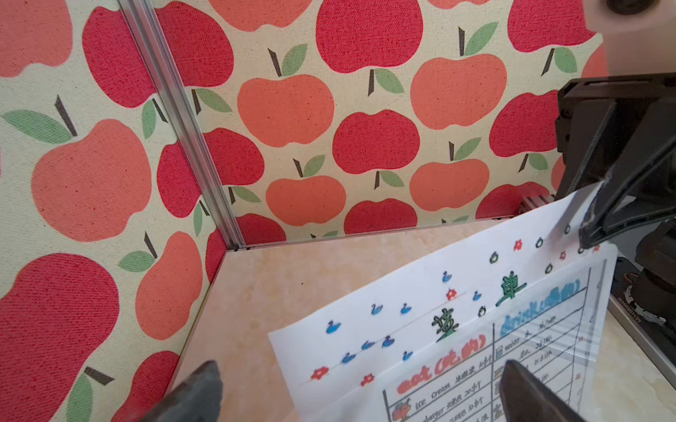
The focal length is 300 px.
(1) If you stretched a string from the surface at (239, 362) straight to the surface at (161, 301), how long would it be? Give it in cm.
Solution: approx. 15.5 centimeters
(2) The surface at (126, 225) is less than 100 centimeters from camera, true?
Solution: yep
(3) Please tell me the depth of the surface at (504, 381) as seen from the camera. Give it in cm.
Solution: approx. 9.0 centimeters
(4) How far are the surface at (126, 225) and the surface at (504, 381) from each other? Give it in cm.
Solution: approx. 50.8 centimeters
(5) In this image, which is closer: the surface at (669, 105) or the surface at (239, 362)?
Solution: the surface at (669, 105)
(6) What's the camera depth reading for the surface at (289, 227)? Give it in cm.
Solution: approx. 74.2 centimeters
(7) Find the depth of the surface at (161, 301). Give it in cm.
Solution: approx. 49.9 centimeters
